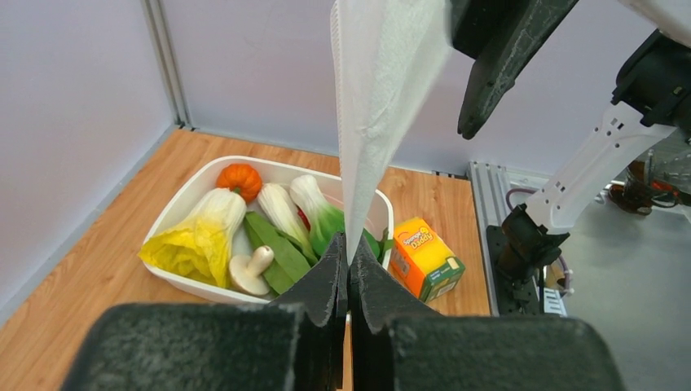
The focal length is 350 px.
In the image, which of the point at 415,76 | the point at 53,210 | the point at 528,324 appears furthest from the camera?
the point at 53,210

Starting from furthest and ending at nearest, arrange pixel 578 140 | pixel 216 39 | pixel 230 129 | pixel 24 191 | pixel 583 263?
pixel 230 129 → pixel 578 140 → pixel 216 39 → pixel 583 263 → pixel 24 191

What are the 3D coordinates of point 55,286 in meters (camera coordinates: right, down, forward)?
(-0.452, 0.133, 0.530)

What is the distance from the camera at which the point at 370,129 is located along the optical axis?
0.115 meters

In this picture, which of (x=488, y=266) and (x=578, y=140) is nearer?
(x=488, y=266)

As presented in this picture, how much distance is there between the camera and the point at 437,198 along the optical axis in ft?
2.523

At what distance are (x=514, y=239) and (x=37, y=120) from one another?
2.470 ft

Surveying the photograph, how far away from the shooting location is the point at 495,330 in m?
0.032

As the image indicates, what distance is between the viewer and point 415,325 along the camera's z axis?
3.2 centimetres

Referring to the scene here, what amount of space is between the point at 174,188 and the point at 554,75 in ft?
2.611

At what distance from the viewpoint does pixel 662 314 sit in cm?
61.9

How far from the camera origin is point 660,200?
0.780 meters

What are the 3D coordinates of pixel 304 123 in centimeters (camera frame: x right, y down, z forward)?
(-11.6, -18.4, 86.0)

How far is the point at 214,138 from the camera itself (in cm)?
82.3

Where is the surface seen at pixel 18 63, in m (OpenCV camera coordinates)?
(-0.455, -0.184, 0.476)

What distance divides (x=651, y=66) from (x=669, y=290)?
0.493 metres

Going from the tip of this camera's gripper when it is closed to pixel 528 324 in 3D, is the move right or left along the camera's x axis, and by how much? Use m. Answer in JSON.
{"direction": "right", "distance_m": 0.018}

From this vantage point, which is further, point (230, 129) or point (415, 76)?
point (230, 129)

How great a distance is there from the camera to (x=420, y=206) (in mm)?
746

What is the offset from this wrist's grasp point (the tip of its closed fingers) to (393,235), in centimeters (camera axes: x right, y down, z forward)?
(6.9, 4.1, 42.7)

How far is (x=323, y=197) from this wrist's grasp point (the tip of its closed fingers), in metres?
0.524

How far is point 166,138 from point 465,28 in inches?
31.09

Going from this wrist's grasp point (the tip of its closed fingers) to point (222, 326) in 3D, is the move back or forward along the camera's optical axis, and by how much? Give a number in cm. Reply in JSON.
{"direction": "back", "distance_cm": 11.7}

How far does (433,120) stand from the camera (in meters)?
0.812

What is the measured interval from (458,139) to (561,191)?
366 mm

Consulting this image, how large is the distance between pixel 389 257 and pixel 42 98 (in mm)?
569

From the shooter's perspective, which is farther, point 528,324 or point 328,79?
point 328,79
